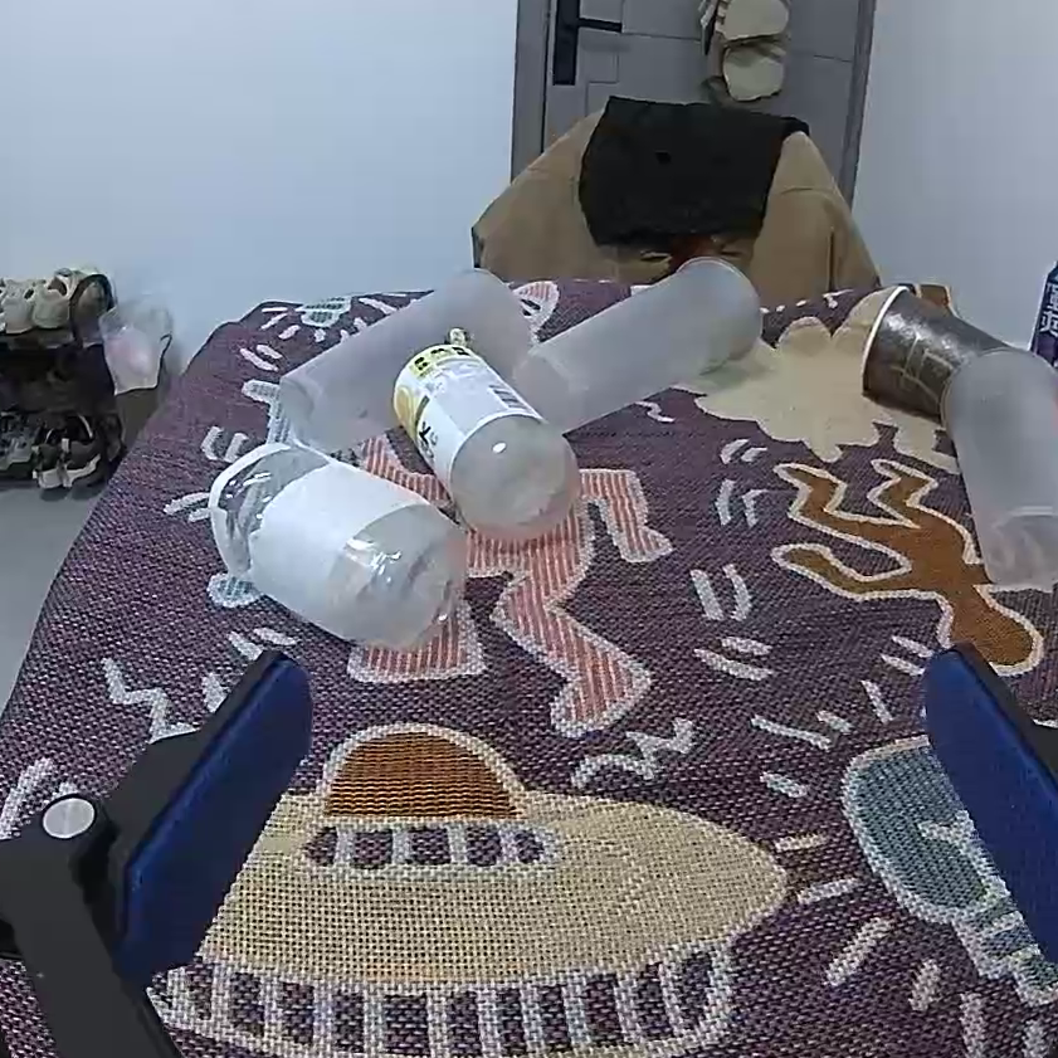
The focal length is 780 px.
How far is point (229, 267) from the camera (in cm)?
172.3
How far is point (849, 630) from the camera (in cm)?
34.7
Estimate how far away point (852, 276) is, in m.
1.03
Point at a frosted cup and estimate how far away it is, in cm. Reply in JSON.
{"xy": [688, 322], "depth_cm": 55.4}
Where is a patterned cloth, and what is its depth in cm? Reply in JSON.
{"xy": [618, 935], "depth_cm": 20.9}
